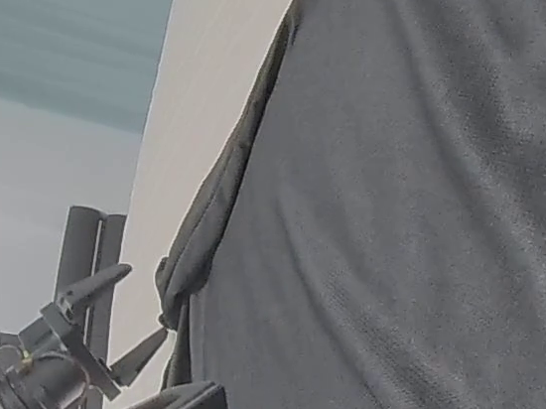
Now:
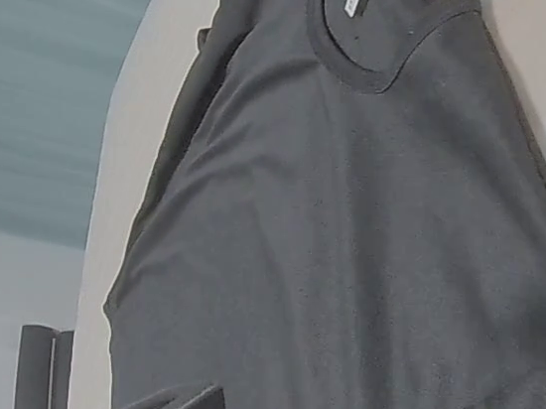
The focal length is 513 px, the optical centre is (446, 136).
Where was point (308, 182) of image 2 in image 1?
[534, 141]
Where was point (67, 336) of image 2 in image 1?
[115, 220]
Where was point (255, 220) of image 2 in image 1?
[416, 176]
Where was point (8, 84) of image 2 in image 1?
out of view
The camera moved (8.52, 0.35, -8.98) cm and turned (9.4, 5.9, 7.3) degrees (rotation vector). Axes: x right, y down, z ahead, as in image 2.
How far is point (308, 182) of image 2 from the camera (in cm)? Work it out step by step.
Same point in image 1: (534, 141)
Lens distortion: small
Without the rotation = (534, 141) rotated by (-9.4, -5.9, -7.3) degrees = (487, 217)
Disparity in x = 487 - 308 = 179 px
Pixels from centre = 487 - 446 = 41 px
Depth = (focal length * move right - pixels from centre * move ahead) / disparity = (513 * 8.52 - 41 * (-8.98)) / 179 = (4370.76 - (-368.18)) / 179 = 4738.94 / 179 = 26.5 cm
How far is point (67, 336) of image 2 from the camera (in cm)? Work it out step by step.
Same point in image 1: (115, 220)
Lens distortion: too large to triangulate
Estimated depth: about 198.3 cm
